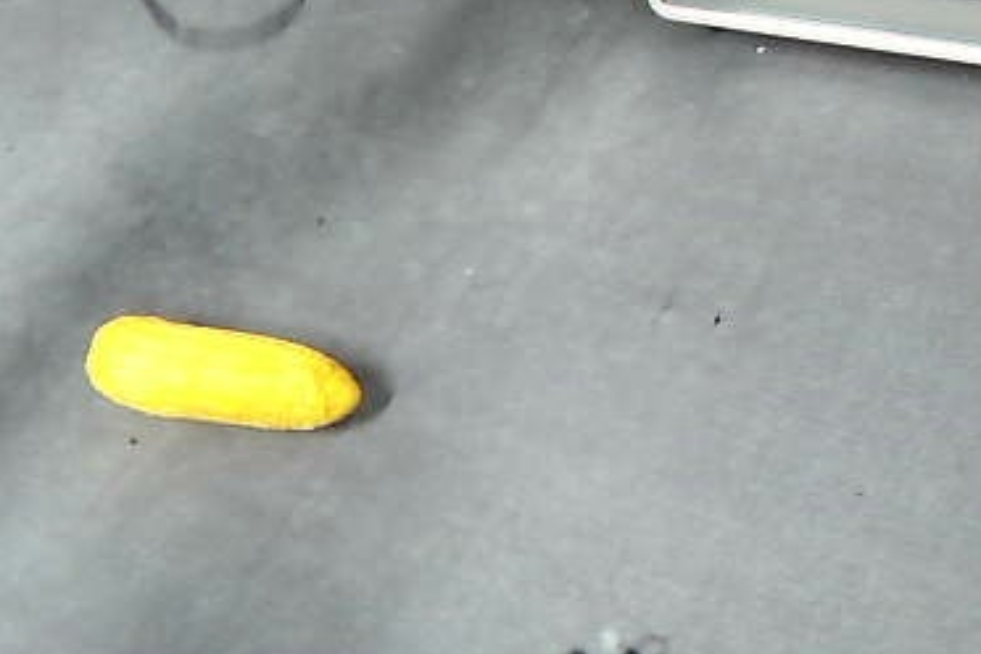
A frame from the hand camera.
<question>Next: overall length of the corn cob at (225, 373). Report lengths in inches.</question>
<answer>5.2</answer>
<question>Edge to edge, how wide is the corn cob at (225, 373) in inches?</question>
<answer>1.6</answer>
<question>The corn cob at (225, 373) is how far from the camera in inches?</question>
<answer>20.3</answer>
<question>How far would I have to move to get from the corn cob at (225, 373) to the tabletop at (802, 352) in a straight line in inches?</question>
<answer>9.8</answer>
